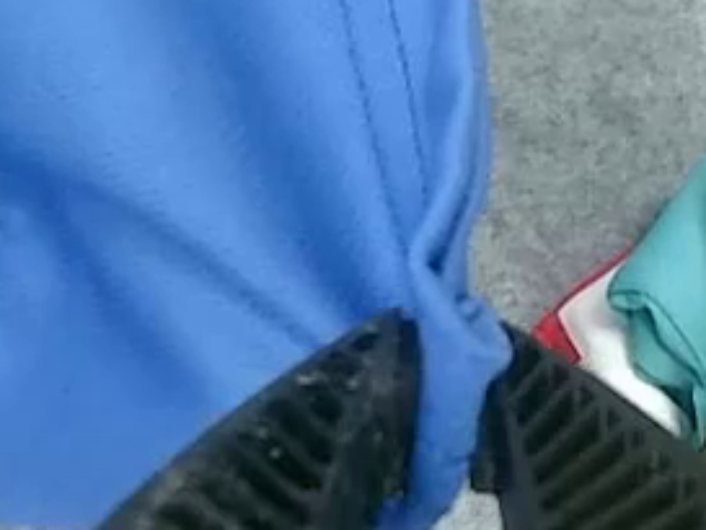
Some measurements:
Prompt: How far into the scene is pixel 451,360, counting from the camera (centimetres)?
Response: Around 13.2 centimetres.

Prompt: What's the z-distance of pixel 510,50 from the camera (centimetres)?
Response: Its depth is about 23.9 centimetres.

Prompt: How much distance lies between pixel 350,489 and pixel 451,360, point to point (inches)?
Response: Around 1.0 inches.

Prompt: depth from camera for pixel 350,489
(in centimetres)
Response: Maybe 11.2 centimetres.

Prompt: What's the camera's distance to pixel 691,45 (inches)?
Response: It's roughly 9.6 inches from the lens.

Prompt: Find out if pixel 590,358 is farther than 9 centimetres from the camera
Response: Yes

